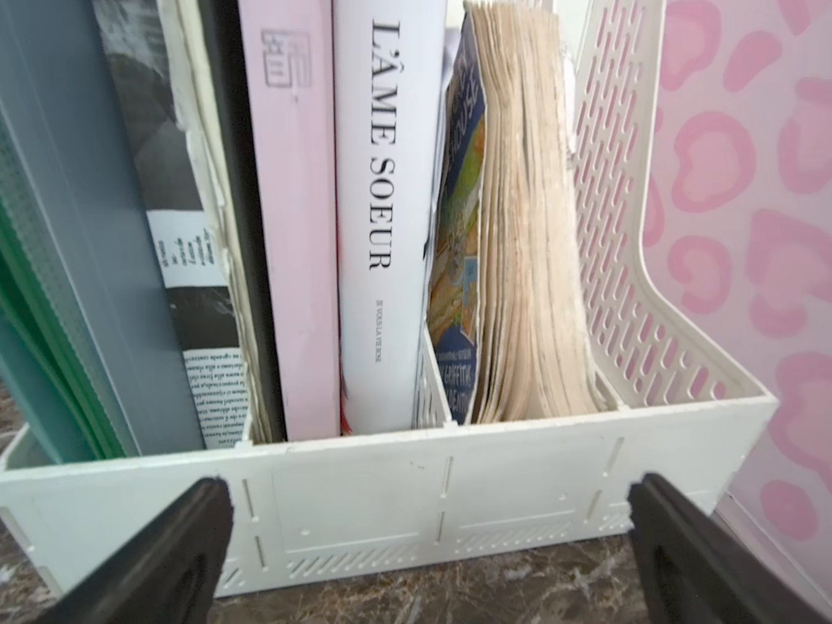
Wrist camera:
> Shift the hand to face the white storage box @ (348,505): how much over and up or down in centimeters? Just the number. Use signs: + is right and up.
-3.3, -7.5
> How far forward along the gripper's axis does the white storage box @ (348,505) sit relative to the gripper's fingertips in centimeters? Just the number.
5.2
